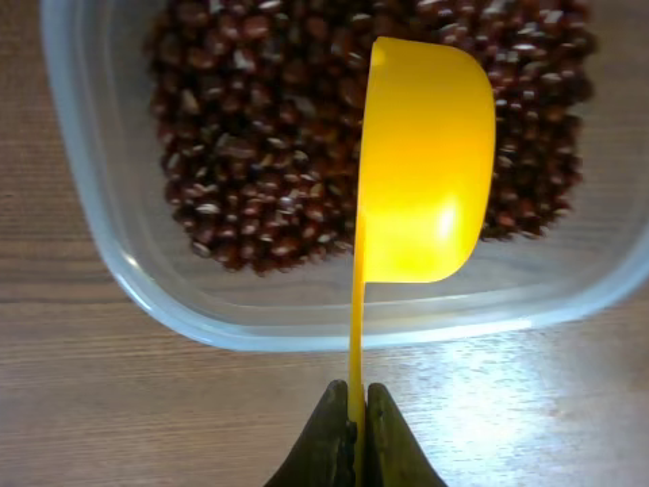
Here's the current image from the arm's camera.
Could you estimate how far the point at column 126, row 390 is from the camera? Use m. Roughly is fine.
0.22m
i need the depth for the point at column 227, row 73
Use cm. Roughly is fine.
13cm
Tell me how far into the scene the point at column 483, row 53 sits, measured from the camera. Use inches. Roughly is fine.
5in
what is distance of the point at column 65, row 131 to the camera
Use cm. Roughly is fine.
18cm
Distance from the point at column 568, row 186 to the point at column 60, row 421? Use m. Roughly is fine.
0.25m
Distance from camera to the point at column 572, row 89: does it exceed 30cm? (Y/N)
N
